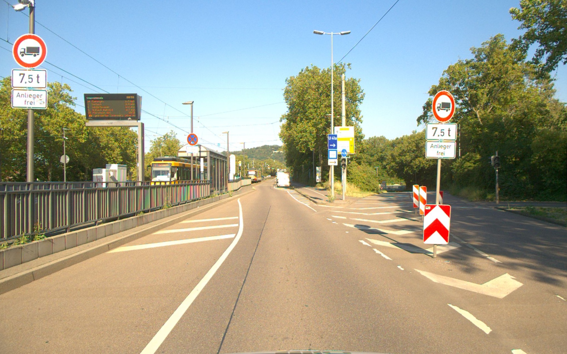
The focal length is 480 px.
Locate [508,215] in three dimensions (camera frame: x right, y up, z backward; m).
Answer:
(10.59, -1.90, -22.93)

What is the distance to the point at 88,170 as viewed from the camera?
69.1 metres

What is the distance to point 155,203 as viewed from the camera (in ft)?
51.8

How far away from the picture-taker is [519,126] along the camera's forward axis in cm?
3773

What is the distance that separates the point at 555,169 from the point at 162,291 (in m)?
33.2

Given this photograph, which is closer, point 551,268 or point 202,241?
point 551,268

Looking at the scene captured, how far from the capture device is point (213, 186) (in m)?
28.5

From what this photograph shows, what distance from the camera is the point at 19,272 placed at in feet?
24.4

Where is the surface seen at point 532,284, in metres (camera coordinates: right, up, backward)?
(3.81, -1.64, -7.44)

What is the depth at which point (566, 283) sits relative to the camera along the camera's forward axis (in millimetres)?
7651

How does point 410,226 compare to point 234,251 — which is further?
point 410,226

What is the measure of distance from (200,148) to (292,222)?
10799 mm

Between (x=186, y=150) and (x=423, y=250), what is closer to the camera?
(x=423, y=250)

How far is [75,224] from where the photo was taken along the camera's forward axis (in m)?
9.73

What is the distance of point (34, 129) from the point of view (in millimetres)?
55550

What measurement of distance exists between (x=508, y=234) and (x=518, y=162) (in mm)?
25926

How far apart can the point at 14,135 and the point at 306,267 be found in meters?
49.1

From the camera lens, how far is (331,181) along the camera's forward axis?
63509 millimetres

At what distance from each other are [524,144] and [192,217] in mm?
25958

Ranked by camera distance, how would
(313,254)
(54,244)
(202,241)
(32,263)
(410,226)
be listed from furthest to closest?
(410,226)
(202,241)
(313,254)
(54,244)
(32,263)

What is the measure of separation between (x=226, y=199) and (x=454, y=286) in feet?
88.6

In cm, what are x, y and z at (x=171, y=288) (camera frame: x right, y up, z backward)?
(-171, -161, -702)

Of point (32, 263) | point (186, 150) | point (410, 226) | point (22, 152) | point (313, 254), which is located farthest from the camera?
point (22, 152)
